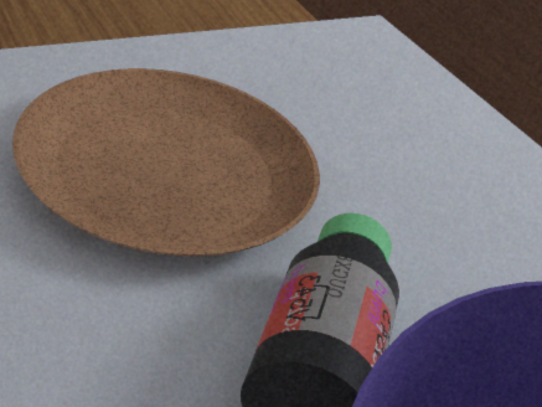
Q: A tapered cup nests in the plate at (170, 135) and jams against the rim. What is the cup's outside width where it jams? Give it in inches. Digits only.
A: 5.5
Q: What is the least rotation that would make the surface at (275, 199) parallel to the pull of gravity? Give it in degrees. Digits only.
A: 68
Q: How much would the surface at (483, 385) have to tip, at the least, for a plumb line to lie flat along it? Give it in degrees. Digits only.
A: 9
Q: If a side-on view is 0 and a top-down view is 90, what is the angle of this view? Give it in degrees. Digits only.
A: 37
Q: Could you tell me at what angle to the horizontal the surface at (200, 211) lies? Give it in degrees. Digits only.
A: 0
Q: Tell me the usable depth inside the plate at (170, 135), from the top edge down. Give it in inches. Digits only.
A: 0.5
